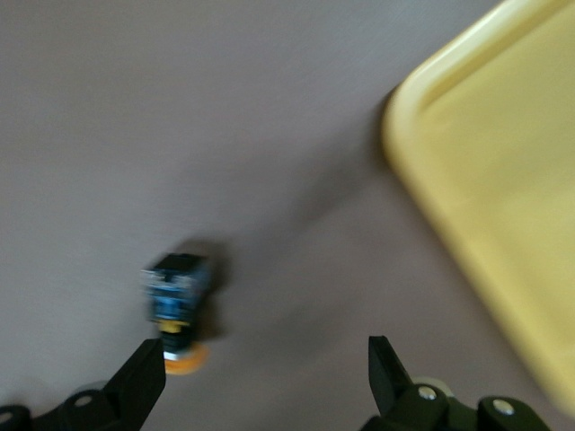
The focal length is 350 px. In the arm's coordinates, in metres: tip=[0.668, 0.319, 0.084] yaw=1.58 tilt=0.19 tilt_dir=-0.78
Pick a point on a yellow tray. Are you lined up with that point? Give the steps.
Yellow tray: pixel (480, 121)
Where the gripper would land: (289, 271)
Offset right in the picture ≈ 0.118 m
Offset up in the picture ≈ 0.102 m
Picture right, in the arm's axes = (cos(yaw), sin(yaw)) = (cos(1.58), sin(1.58)) = (-0.009, 1.000)
Picture up, in the arm's axes = (-sin(yaw), cos(yaw)) = (-1.000, -0.009)
Move = offset right * picture right + offset up * picture up = 0.118 * (-0.009, 1.000) + 0.102 * (-1.000, -0.009) = (-0.103, 0.117) m
Goal = tip + move = (0.668, 0.319) + (-0.103, 0.117) = (0.565, 0.436) m
Distance to move = sqrt((-0.103)^2 + 0.117^2) = 0.156 m
Lined up (within 0.02 m)? 0.156 >= 0.02, so no
